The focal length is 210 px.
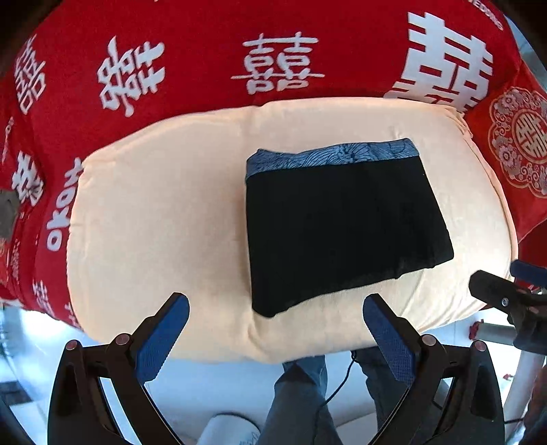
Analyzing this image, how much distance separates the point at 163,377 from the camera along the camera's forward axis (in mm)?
653

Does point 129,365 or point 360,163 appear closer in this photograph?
point 129,365

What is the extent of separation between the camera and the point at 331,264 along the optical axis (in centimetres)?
22.7

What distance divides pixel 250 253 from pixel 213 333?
0.492 ft

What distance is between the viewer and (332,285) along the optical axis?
22.3 centimetres

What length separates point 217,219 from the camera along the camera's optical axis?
32.8cm

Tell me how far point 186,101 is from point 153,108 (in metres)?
0.08

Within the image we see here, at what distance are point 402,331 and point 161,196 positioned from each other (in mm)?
392

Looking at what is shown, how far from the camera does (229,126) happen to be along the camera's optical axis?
1.277ft

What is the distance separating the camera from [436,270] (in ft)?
0.89

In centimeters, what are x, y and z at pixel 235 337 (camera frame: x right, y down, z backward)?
(-6.1, 15.9, -29.1)

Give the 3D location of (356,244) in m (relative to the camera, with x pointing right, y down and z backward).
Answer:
(0.092, 0.012, -0.227)

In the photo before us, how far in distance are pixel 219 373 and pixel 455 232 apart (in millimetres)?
863

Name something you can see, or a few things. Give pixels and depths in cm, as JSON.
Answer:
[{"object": "black pants", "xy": [342, 226], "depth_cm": 23.5}]

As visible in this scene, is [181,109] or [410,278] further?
[181,109]

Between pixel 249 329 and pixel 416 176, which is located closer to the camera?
pixel 416 176

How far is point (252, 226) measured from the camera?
0.827ft

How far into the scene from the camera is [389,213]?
0.23 m
